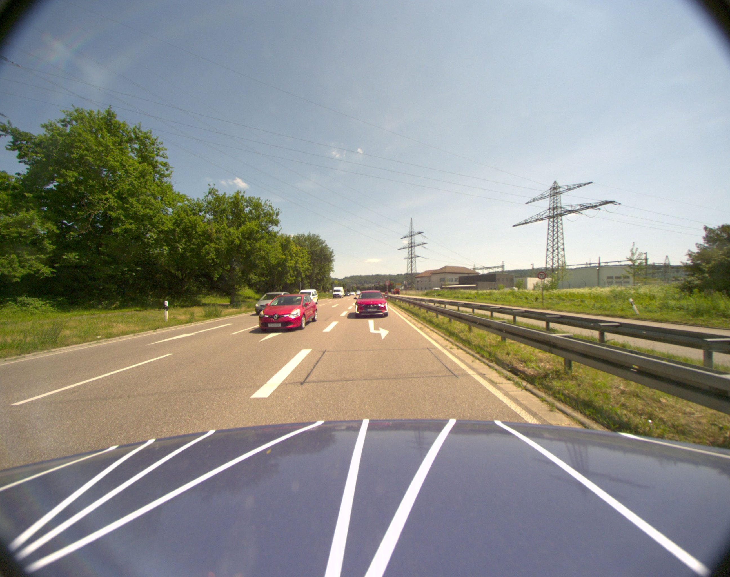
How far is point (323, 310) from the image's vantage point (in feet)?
70.7

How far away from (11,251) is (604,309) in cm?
3666

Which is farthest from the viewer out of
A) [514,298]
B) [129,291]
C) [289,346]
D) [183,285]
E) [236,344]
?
[514,298]

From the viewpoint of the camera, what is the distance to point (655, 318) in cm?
1398

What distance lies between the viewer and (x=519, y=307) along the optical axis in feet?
84.1

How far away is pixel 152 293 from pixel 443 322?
3035 cm

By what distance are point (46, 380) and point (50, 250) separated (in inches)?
630

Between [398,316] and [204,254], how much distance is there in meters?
14.6

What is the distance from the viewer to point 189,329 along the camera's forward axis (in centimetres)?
1234

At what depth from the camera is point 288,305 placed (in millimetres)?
12168

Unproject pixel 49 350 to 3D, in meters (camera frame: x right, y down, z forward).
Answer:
(-9.49, 1.75, 7.68)

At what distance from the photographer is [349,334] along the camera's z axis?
31.6 feet

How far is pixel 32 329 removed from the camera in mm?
8945

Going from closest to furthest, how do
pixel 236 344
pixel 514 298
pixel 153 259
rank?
pixel 236 344 < pixel 153 259 < pixel 514 298

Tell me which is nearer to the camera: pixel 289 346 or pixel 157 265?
pixel 289 346

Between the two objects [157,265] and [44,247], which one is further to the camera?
[157,265]

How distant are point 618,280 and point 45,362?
46.0 meters

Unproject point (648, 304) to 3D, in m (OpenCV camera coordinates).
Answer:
(18.46, 0.84, 16.77)

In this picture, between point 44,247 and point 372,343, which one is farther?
point 44,247

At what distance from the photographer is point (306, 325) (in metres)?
12.3

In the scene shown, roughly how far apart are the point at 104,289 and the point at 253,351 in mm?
19852

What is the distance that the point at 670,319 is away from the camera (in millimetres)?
13418

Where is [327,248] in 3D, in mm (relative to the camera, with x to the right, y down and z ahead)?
(-8464, -9314, 56270)
